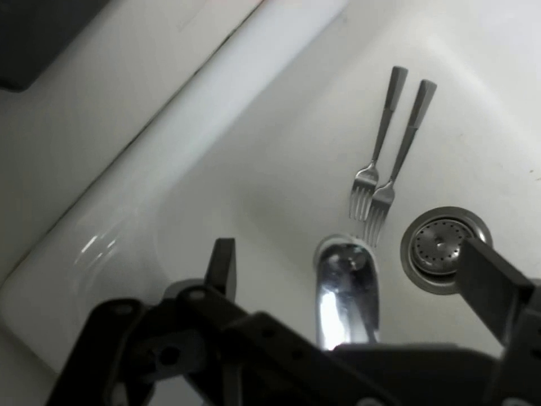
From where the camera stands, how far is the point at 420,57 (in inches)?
19.16

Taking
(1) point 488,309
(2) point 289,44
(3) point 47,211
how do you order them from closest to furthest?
(1) point 488,309
(2) point 289,44
(3) point 47,211

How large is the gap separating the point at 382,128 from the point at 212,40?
0.833 ft

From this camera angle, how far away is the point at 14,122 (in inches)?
13.01

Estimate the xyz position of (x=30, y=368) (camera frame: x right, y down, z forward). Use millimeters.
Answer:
(-192, 133, 330)

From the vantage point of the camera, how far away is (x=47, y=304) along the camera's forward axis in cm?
33.4

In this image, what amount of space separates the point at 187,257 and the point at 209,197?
0.08 m

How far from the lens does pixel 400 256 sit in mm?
524

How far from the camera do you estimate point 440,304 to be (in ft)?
1.73

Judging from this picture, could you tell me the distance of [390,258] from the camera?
20.60 inches

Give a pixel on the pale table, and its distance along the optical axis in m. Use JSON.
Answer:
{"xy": [131, 74], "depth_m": 0.325}

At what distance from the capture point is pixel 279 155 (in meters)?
0.50

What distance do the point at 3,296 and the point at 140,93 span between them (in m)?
0.20

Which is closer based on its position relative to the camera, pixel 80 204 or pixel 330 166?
pixel 80 204

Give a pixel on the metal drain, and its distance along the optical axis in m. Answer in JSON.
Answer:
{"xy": [435, 248], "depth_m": 0.523}

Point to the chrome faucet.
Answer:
(347,294)

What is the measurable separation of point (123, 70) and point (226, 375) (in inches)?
11.40

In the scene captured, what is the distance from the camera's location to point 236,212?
50.5 centimetres

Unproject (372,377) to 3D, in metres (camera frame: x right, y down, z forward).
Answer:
(0.022, 0.037, 0.087)

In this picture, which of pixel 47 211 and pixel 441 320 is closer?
pixel 47 211
